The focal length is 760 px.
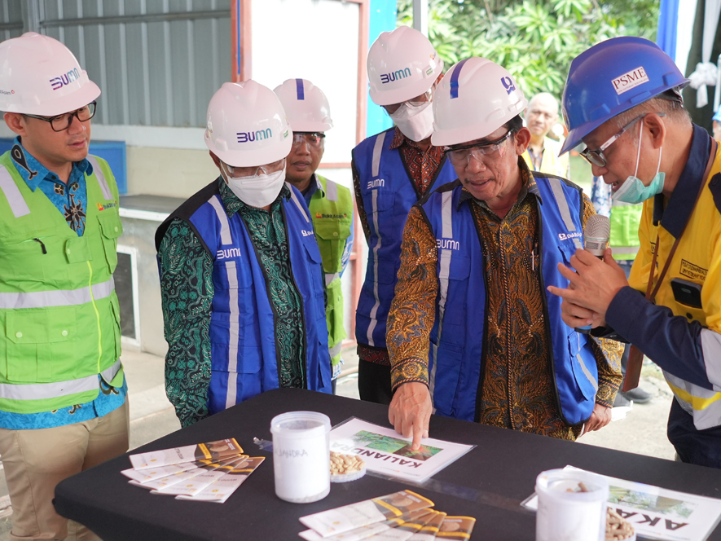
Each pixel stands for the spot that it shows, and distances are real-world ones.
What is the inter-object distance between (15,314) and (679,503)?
5.39ft

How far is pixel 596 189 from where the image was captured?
5124 mm

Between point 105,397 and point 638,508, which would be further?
point 105,397

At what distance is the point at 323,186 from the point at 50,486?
1.54 metres

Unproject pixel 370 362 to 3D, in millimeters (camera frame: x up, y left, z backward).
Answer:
(-335, -34, -2766)

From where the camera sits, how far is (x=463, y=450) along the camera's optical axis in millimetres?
1663

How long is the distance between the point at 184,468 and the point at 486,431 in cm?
69

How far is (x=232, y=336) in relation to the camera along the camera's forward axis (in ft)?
6.82

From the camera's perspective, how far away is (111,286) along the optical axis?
225cm

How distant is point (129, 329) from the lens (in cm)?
557

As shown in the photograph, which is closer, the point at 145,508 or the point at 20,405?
the point at 145,508

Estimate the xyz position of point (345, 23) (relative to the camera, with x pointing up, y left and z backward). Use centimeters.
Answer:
(169, 10, -517)

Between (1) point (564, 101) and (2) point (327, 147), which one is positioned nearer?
(1) point (564, 101)

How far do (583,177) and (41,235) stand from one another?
10740 millimetres

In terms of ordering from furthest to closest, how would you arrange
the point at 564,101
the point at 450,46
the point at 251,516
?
the point at 450,46 → the point at 564,101 → the point at 251,516

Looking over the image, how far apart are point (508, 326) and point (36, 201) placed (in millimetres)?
1323

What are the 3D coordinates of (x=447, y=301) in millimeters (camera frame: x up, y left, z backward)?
(-83, -235, -2070)

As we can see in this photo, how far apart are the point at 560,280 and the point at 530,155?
3.14m

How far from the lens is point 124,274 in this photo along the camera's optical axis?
5.50m

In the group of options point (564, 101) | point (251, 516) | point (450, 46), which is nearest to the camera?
point (251, 516)

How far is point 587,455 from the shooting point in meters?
1.63

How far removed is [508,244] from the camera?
2020mm

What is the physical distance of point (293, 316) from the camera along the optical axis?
7.15 feet
